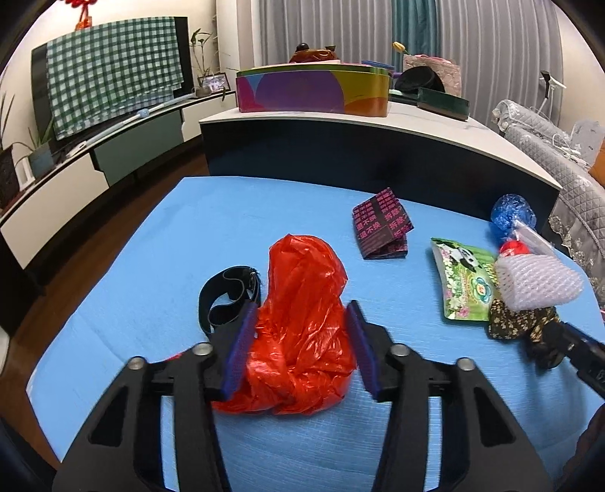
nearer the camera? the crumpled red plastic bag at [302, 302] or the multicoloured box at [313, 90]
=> The crumpled red plastic bag.
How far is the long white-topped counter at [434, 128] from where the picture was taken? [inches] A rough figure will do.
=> 10 in.
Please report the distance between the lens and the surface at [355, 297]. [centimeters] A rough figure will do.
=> 18 cm.
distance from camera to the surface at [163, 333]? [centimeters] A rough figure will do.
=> 16 cm.
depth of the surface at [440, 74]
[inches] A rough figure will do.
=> 20 in.
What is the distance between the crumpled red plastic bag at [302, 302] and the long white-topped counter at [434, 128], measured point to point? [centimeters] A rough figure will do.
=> 31 cm.
